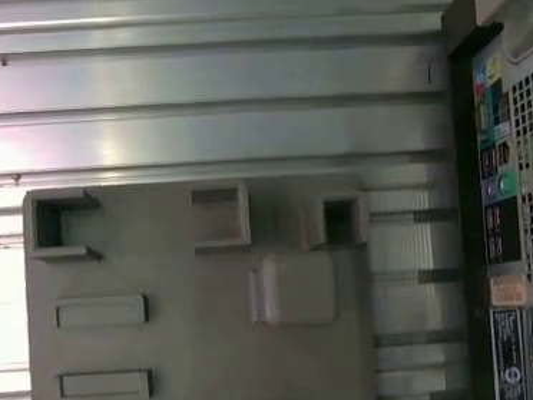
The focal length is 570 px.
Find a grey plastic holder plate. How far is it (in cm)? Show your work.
Location: (146, 339)
Edge pixels: (31, 355), (372, 338)
Size in pixels = √((372 − 31)² + (355 − 338)²) = 341 px
True size ≈ 21.6 cm
Distance from the camera = focal length × true size ÷ size in pixels = 570 × 21.6 ÷ 341 = 36.1 cm
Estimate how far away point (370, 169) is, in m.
0.372
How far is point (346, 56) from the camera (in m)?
0.373
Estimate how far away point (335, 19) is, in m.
0.374
